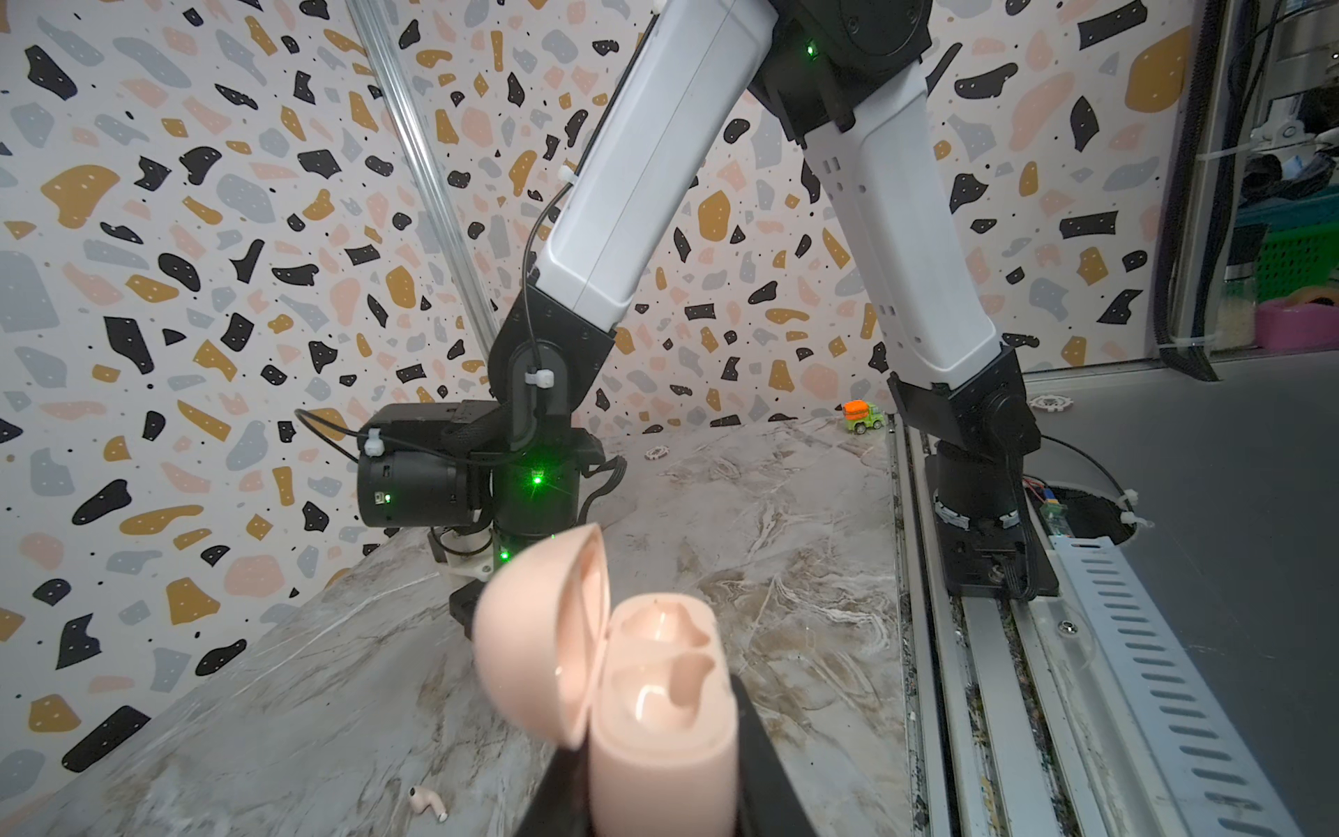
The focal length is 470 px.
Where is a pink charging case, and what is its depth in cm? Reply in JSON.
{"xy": [676, 736], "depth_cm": 6.1}
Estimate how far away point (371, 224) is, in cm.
75.9
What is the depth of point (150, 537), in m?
0.52
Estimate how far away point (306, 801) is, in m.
0.35
